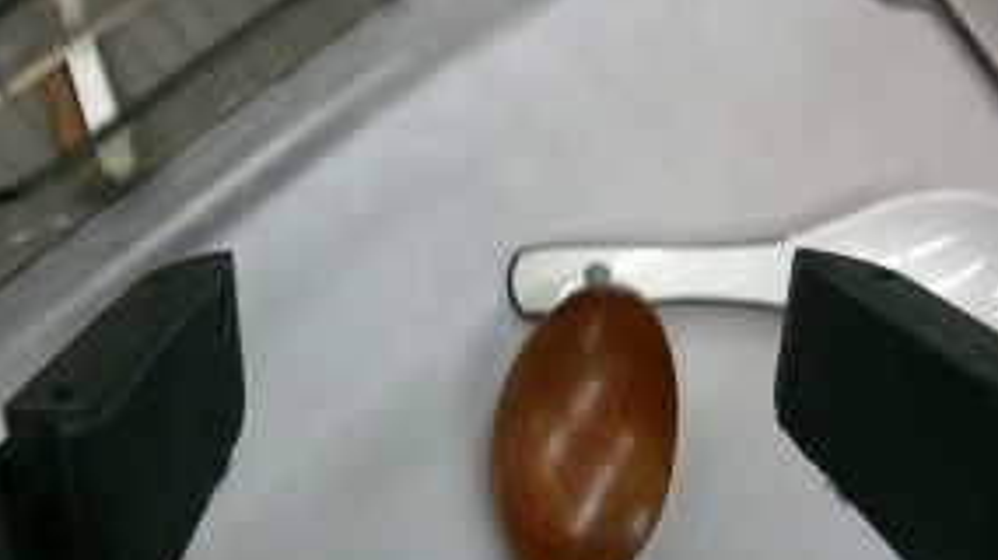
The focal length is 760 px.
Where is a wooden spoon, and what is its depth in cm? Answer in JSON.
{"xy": [590, 407], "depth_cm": 16.5}
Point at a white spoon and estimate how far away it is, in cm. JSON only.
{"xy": [961, 239], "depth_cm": 20.1}
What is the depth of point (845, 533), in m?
0.18
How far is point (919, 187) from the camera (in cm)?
21.2
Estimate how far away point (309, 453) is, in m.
0.17
